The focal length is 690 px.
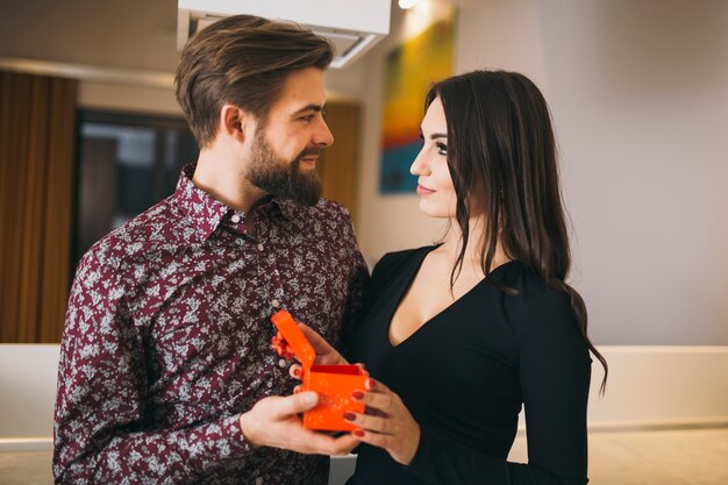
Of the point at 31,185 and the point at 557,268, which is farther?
the point at 31,185

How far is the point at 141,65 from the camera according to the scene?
5.92 meters

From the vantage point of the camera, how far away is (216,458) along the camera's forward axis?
1090 millimetres

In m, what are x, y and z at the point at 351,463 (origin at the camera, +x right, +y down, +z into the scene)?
(-0.03, 0.52, 1.64)

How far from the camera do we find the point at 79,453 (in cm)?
113

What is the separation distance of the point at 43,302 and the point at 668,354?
16.6 feet

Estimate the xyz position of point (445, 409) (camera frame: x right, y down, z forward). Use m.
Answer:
(0.14, 0.29, 1.22)

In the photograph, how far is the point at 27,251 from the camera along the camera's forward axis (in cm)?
569

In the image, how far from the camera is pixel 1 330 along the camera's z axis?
5652 mm

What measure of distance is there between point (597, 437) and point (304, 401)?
139cm

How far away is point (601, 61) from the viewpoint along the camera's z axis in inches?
116

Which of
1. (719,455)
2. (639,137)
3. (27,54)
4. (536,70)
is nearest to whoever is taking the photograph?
(719,455)

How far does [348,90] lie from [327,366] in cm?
592

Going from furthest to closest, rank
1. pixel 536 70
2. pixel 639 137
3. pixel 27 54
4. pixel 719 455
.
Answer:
1. pixel 27 54
2. pixel 536 70
3. pixel 639 137
4. pixel 719 455

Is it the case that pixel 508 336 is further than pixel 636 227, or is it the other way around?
pixel 636 227

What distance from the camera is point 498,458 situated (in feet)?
3.77

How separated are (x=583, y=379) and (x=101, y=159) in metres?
5.82

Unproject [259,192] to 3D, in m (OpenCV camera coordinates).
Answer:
(-0.20, -0.10, 1.34)

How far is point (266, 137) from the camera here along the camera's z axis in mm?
1312

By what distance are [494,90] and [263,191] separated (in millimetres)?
473

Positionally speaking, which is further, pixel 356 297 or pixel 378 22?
pixel 378 22

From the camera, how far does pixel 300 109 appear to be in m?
1.32

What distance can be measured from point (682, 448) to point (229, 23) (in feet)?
5.36
